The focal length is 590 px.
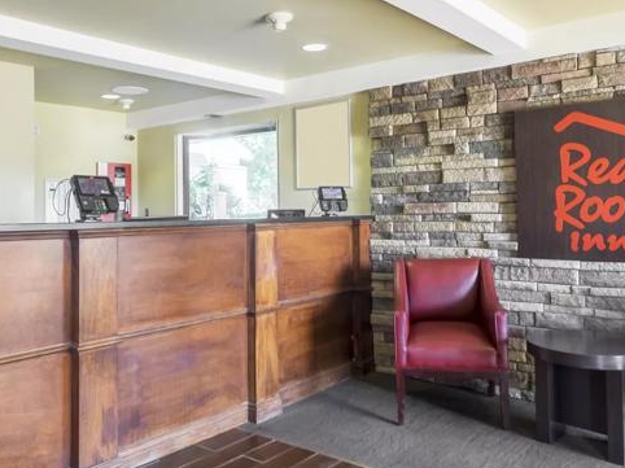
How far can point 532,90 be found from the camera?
13.2ft

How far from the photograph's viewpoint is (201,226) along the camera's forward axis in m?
3.41

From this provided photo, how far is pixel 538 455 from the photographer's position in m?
3.19

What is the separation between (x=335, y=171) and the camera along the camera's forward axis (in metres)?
5.28

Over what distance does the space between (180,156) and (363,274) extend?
306 cm

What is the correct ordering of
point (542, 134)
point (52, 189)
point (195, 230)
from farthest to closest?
point (52, 189) → point (542, 134) → point (195, 230)

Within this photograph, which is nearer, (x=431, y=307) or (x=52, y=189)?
(x=431, y=307)

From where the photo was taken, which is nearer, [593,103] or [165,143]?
[593,103]

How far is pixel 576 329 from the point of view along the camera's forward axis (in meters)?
3.79

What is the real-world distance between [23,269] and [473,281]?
2.80m

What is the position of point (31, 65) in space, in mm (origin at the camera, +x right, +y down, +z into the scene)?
(-2292, -1384, 4752)

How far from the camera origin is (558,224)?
3.91m

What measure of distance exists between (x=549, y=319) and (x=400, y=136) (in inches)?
68.4

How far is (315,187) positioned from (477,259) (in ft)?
6.09

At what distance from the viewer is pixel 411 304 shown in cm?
412

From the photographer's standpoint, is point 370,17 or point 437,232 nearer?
point 370,17

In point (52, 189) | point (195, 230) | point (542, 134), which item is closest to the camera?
point (195, 230)

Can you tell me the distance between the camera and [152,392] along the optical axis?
316cm

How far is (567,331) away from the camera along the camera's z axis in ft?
12.1

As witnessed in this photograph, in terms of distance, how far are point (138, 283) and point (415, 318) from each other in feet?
6.49

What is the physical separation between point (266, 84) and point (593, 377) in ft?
11.7

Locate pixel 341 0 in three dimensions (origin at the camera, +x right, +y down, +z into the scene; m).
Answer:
(0.17, -1.37, 3.39)

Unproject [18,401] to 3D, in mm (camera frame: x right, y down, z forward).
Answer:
(-1267, 715, 2602)
